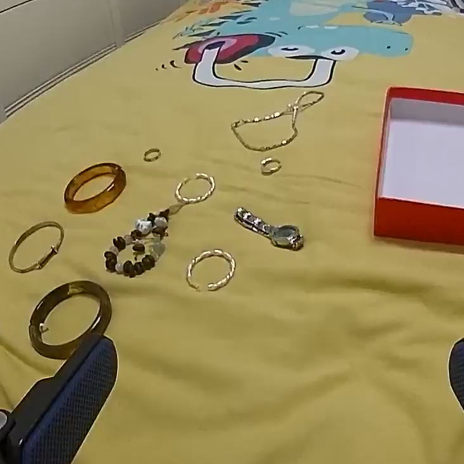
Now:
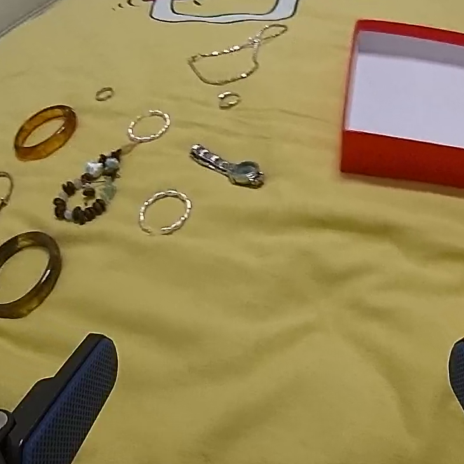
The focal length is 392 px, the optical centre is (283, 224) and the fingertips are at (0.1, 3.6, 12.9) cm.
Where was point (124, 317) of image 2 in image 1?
[170, 363]
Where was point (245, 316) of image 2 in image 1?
[283, 365]
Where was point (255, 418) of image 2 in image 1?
[286, 455]
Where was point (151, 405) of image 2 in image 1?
[191, 444]
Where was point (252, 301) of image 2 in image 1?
[289, 351]
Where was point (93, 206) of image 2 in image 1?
[143, 261]
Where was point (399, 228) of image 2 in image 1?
[426, 287]
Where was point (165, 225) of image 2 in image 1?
[211, 282]
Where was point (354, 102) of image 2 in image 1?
[387, 169]
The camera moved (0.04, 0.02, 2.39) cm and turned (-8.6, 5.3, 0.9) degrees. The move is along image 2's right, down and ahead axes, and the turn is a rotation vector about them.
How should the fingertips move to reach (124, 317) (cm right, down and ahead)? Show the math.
Same point in image 1: (170, 363)
Lens distortion: too large to triangulate
Depth by eye: about 21.7 cm
Right of the camera: about -9.5 cm
Down from the camera: about 5.6 cm
Offset = (right, down, depth) - fingertips = (-9.5, 5.6, 21.7) - (0.1, 3.6, 12.9) = (-9.6, 2.0, 8.8) cm
Between the fingers? no
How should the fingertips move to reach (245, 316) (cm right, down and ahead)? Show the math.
Same point in image 1: (283, 365)
Lens distortion: too large to triangulate
Depth by eye: about 21.4 cm
Right of the camera = (x - centre x) * depth / focal length = (245 - 283) * 21.4 / 392 = -2.1 cm
Down from the camera = (y - centre y) * depth / focal length = (316 - 224) * 21.4 / 392 = 5.0 cm
Offset = (right, down, depth) - fingertips = (-2.1, 5.0, 21.4) - (0.1, 3.6, 12.9) = (-2.2, 1.4, 8.5) cm
Between the fingers? no
